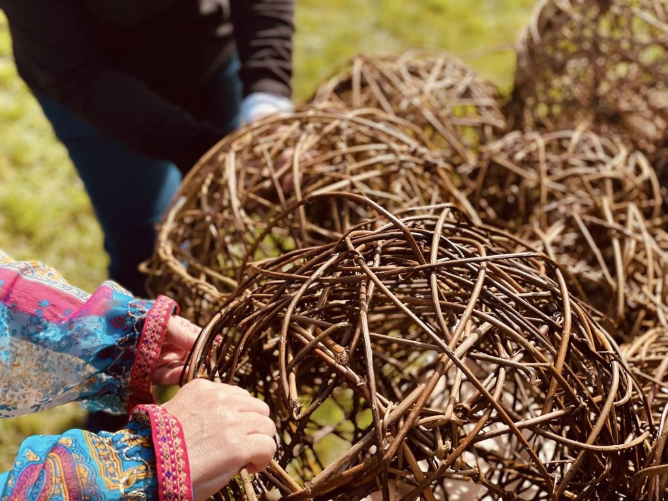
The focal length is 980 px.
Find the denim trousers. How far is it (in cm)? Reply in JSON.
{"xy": [134, 175], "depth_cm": 167.8}
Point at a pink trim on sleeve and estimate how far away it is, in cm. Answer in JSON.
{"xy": [149, 350], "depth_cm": 107.7}
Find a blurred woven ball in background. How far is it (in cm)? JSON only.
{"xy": [277, 185], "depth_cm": 124.4}
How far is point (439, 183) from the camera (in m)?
1.307
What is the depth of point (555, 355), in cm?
95.9
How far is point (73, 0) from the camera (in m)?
1.481
